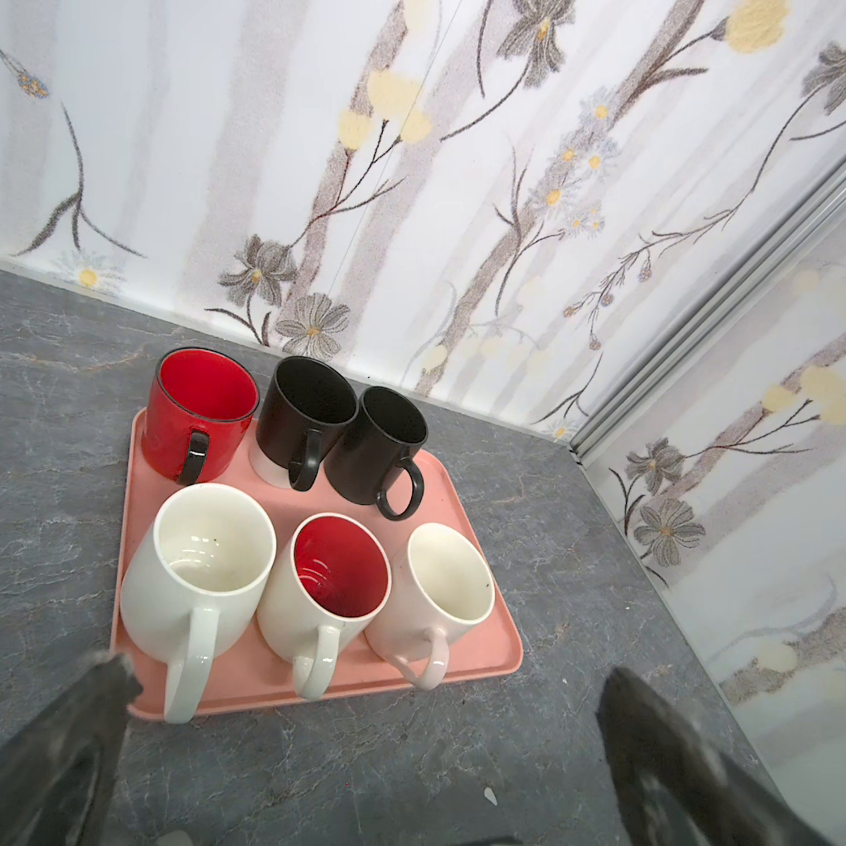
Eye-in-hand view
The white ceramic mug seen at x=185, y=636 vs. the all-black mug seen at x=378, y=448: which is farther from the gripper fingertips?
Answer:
all-black mug
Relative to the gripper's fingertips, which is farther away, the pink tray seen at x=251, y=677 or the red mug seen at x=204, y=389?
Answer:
red mug
